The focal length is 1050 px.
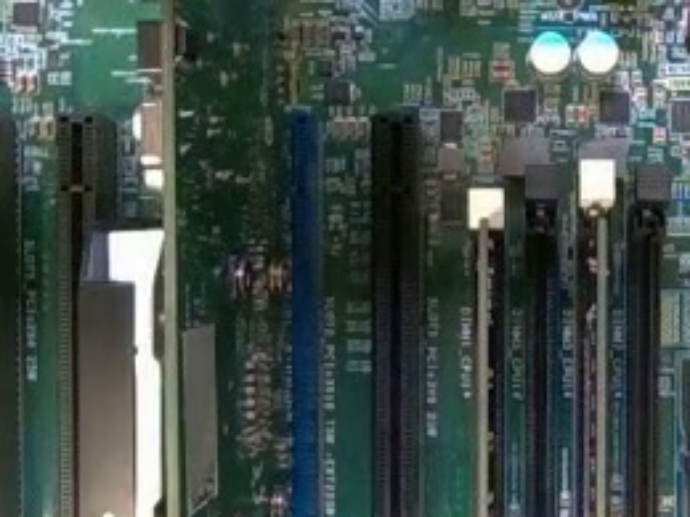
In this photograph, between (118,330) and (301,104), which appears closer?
(118,330)

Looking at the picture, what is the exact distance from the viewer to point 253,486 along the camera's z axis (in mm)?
180

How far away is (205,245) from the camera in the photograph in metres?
0.16

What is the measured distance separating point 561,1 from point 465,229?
1.95 inches

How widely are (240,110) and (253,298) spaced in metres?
0.03

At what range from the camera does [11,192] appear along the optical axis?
22.3 cm

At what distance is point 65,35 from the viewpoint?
22.4 centimetres

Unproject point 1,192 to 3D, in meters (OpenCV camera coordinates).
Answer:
(-0.066, -0.013, 0.220)

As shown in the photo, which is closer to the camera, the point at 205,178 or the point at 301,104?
the point at 205,178

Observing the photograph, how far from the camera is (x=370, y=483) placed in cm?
21.1

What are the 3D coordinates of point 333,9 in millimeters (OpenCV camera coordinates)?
(-2, -50, 215)

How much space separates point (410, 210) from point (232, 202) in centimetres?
4.9

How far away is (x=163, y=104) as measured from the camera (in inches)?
5.74

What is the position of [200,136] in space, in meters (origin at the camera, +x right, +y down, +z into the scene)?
(-0.020, -0.017, 0.155)

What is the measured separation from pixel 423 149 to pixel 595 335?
0.165 ft

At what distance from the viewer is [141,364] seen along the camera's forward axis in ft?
0.48

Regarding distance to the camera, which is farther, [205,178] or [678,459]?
[678,459]

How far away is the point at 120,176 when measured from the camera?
0.726 feet

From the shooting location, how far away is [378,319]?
0.21 meters

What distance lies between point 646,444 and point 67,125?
0.13 meters

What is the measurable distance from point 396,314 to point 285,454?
0.04 metres
